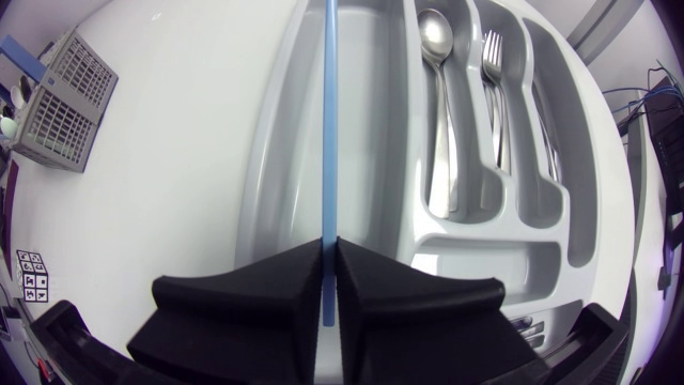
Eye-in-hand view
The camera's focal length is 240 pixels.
- estimated depth of the fork @ <492, 54>: 0.188 m
- the spoon @ <433, 33> distance from viewpoint: 0.184 m
- the spot at <355, 166> depth from viewpoint: 0.173 m
- depth to the spot at <532, 204>: 0.148 m
- range to the spot at <223, 119>: 0.187 m
- larger camera distance the spot at <409, 119> or the spot at <154, 197>: the spot at <154, 197>
